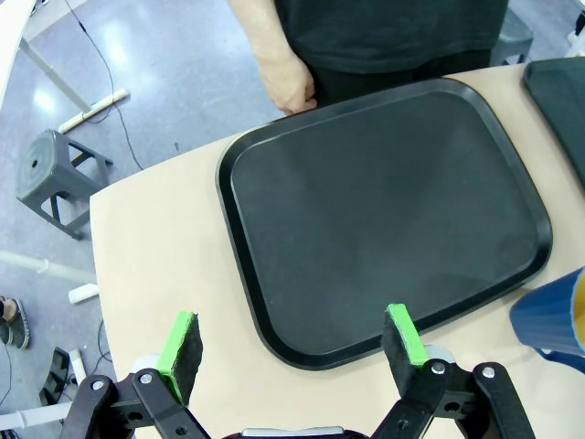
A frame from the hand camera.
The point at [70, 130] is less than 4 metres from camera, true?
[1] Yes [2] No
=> [1]
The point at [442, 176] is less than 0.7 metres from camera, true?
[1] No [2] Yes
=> [2]
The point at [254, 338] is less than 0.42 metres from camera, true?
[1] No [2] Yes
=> [2]
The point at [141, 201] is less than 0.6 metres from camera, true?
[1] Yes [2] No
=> [1]
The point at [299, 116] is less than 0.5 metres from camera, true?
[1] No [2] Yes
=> [2]
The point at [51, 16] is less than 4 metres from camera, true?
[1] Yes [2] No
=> [1]
